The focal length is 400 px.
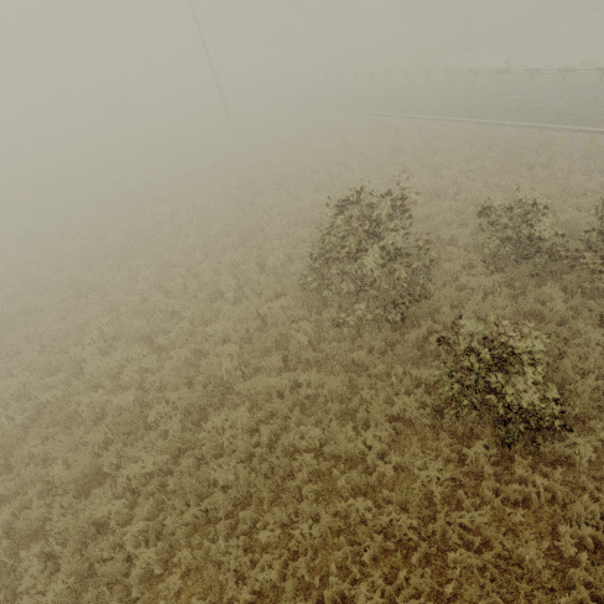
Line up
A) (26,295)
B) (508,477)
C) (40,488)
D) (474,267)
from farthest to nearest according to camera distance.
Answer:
(26,295), (474,267), (40,488), (508,477)

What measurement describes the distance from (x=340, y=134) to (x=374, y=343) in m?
17.8

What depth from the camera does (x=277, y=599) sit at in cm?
612

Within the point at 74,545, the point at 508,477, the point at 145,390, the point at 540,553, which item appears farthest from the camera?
the point at 145,390

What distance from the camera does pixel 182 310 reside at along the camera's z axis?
40.2 ft

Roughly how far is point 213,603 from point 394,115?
993 inches

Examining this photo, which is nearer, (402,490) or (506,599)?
(506,599)

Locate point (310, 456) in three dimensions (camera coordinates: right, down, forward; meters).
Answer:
(0.17, 2.86, 7.40)

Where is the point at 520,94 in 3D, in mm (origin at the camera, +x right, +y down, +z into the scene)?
(12550, -11889, 21603)

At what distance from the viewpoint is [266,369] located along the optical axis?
9.71 meters

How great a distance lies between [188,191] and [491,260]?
1495cm

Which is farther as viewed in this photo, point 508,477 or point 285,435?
point 285,435

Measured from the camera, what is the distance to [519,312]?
941 centimetres

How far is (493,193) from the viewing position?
1326 centimetres

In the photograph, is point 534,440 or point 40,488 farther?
point 40,488

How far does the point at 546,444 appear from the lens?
6.12 metres

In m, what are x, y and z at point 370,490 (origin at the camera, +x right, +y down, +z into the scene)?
(1.23, 3.32, 6.95)

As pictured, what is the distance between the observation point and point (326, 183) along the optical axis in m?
17.4

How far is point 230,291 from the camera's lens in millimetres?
12479

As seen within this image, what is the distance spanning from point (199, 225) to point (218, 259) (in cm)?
364

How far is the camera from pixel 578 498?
6.04 meters
